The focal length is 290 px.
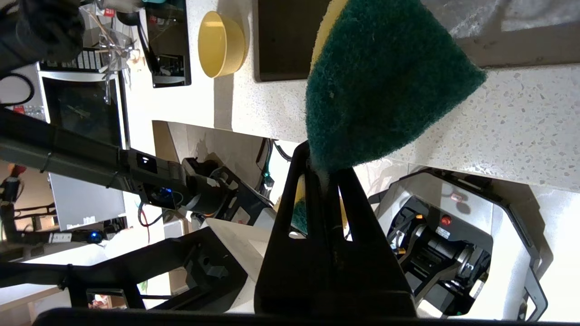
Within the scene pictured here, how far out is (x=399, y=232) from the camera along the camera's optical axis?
1.071m

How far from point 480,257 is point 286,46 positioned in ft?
2.880

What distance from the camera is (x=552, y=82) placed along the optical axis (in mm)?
236

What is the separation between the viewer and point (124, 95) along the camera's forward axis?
124.7cm

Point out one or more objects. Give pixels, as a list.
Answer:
- yellow bowl [222,42]

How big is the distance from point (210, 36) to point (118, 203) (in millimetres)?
1454

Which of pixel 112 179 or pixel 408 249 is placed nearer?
pixel 112 179

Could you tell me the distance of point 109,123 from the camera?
125.8cm

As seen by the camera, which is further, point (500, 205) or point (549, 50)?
point (500, 205)

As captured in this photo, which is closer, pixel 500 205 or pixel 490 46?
pixel 490 46

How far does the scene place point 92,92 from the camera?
116.9cm

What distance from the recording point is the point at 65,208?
1.493 metres

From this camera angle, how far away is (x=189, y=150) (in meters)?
2.929

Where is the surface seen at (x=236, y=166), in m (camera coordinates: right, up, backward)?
(-0.428, -0.014, -2.267)

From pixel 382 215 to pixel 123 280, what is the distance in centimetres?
94.8

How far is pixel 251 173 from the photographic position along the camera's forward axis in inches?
83.93

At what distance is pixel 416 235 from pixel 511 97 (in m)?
0.863

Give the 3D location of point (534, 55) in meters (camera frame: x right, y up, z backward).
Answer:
(0.338, 0.152, -0.399)
